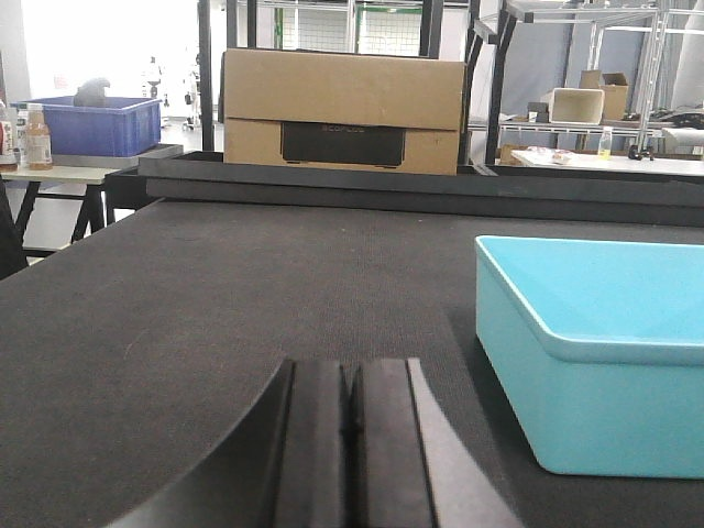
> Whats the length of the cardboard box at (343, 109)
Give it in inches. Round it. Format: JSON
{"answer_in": 18}
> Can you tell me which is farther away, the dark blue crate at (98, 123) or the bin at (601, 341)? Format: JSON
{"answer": "dark blue crate"}
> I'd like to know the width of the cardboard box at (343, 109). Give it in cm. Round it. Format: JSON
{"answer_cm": 22}
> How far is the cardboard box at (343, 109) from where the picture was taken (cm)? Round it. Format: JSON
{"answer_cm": 107}
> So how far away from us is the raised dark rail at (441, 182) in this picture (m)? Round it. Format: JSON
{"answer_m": 1.06}
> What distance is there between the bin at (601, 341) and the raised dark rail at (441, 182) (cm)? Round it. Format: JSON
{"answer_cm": 76}
